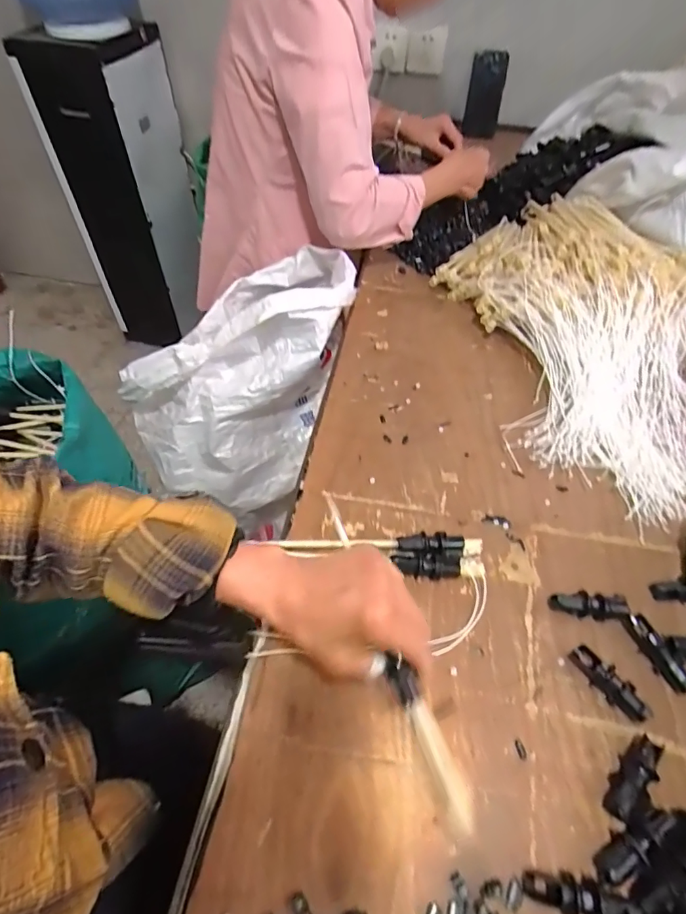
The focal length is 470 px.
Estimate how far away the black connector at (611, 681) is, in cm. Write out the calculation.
Opposite edges: (575, 648), (646, 719)
True size ≈ 8.6 cm
Size in the image = √((646 − 575)² + (719 − 648)²) = 100 px
Depth = focal length × true size / size in the image = 470 × 8.6 / 100 = 40.4 cm
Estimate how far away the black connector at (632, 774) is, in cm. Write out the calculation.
Opposite edges: (645, 734), (623, 822)
True size ≈ 7.0 cm
Size in the image = √((645 − 623)² + (822 − 734)²) = 91 px
Depth = focal length × true size / size in the image = 470 × 7.0 / 91 = 36.2 cm
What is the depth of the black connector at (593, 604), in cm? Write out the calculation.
Opposite edges: (547, 600), (630, 611)
True size ≈ 7.8 cm
Size in the image = √((630 − 547)² + (611 − 600)²) = 84 px
Depth = focal length × true size / size in the image = 470 × 7.8 / 84 = 43.6 cm
